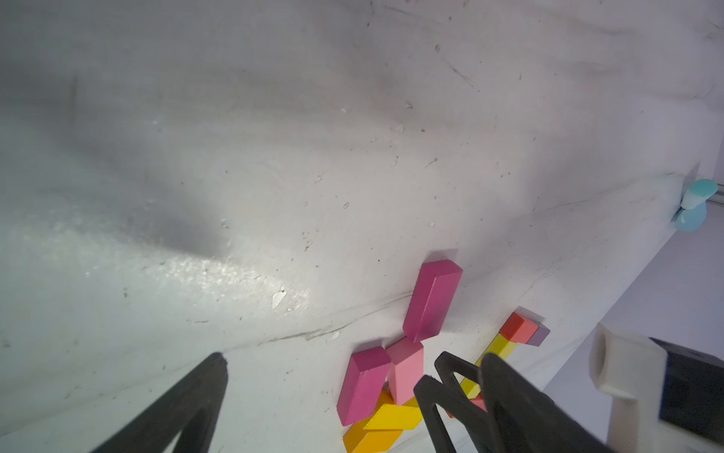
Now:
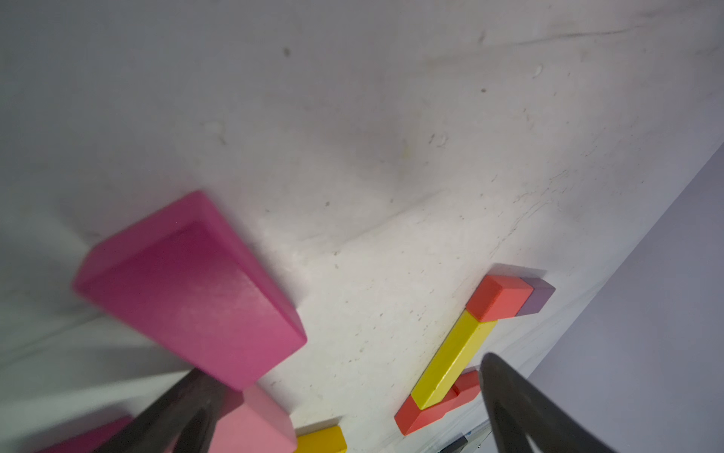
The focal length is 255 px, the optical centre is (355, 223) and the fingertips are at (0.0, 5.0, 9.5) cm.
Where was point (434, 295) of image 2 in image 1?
[488, 318]
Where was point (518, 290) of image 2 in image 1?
[530, 325]
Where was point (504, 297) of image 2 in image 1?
[523, 328]
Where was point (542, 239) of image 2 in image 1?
[545, 295]
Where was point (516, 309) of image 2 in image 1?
[527, 338]
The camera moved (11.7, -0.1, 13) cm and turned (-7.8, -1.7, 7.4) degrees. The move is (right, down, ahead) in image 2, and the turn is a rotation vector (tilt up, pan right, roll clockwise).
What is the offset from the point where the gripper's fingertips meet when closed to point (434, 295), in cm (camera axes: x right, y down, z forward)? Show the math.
Match in image 1: (488, 318)
Lens distortion: small
Corrected for the turn = (488, 318) rotated by (7.8, 1.7, -7.4) degrees = (502, 264)
Disparity in x = 502 - 434 = 68 px
Pixels from centre = 502 - 355 = 147 px
Depth = (focal length * move right - pixels from centre * move ahead) / disparity = (255 * 11.7 - 147 * 13) / 68 = (2983.5 - 1911) / 68 = 1072.5 / 68 = 15.8 cm
Right of the camera ≈ 4.9 cm
Down from the camera ≈ 4.2 cm
From the fingertips = (right, down, depth) - fingertips = (4.9, 4.2, 15.8) - (0.0, 5.0, 9.5) = (4.9, -0.8, 6.3) cm
Between the fingers? no
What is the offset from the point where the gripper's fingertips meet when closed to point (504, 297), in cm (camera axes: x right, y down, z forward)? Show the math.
Match in image 1: (523, 328)
Lens distortion: small
Corrected for the turn = (523, 328) rotated by (7.8, 1.7, -7.4) degrees = (537, 269)
Disparity in x = 537 - 504 = 33 px
Pixels from centre = 537 - 355 = 182 px
Depth = (focal length * move right - pixels from centre * move ahead) / disparity = (255 * 11.7 - 182 * 13) / 33 = (2983.5 - 2366) / 33 = 617.5 / 33 = 18.7 cm
Right of the camera ≈ 10.9 cm
Down from the camera ≈ 5.2 cm
From the fingertips = (right, down, depth) - fingertips = (10.9, 5.2, 18.7) - (0.0, 5.0, 9.5) = (10.9, 0.2, 9.2) cm
Between the fingers? no
